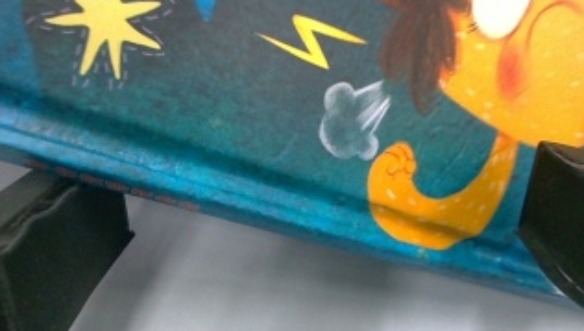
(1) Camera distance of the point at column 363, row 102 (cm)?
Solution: 8.8cm.
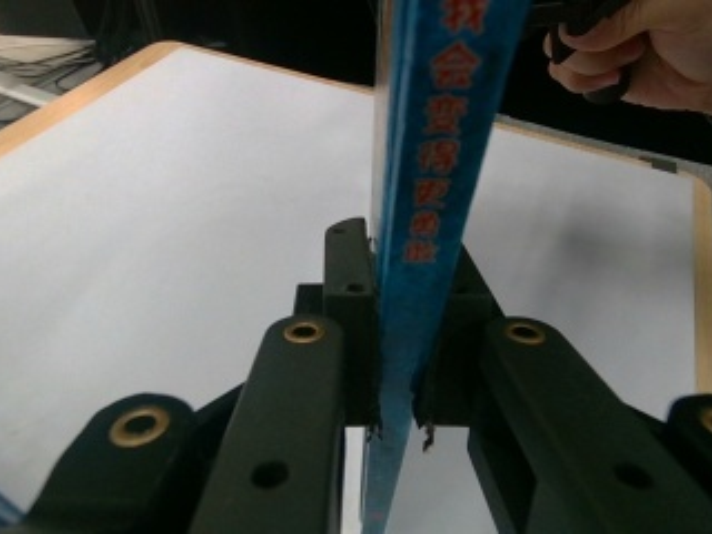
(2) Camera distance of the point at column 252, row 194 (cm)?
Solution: 35.7cm.
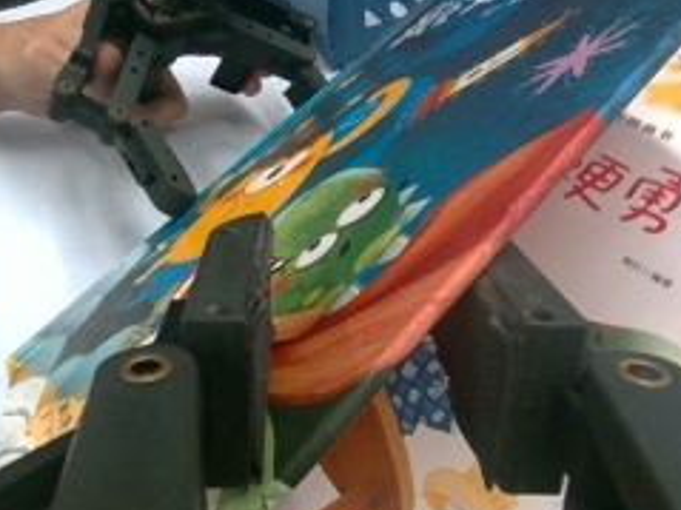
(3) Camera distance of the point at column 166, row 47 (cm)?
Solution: 27.7cm.
